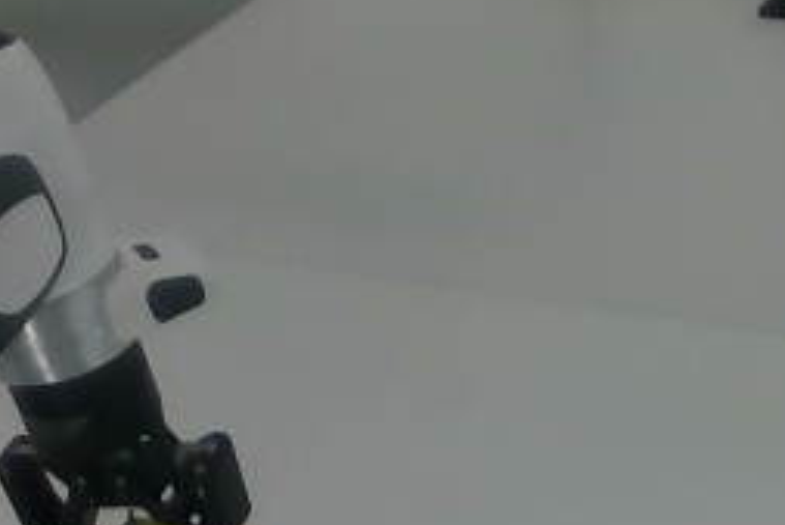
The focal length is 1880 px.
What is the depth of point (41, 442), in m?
1.031
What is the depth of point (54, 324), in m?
0.978
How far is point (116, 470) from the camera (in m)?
1.057
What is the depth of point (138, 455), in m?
1.052
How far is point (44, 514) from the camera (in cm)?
111.5
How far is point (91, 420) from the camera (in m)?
1.018
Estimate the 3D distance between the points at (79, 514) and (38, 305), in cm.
16.2
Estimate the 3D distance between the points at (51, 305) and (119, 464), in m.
0.123
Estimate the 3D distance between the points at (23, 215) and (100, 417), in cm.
15.3
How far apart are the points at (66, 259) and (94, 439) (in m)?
0.108
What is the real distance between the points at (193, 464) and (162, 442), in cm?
2.9
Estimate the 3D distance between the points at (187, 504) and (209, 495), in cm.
3.0
